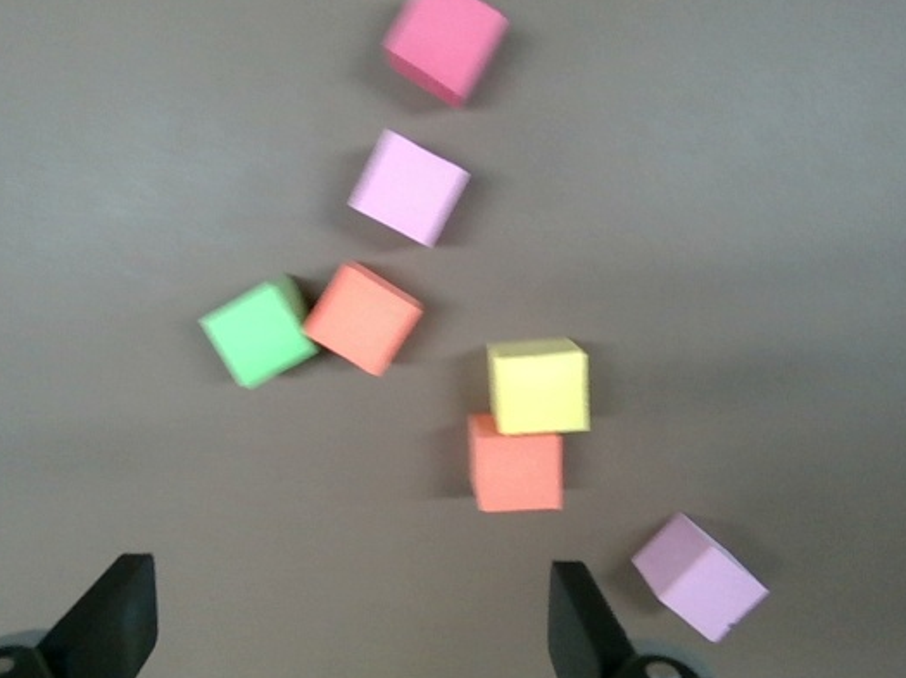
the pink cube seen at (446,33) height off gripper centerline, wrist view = up by 24.5 centimeters
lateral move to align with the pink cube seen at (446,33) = right by 4.4 centimeters
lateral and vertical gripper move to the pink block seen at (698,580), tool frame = right by 24.1 centimeters / down by 15.0 centimeters
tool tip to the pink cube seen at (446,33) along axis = 30.8 centimeters
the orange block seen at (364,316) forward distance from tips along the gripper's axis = 32.8 centimeters
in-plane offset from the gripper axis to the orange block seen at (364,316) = left by 1.2 centimeters / up by 5.2 centimeters
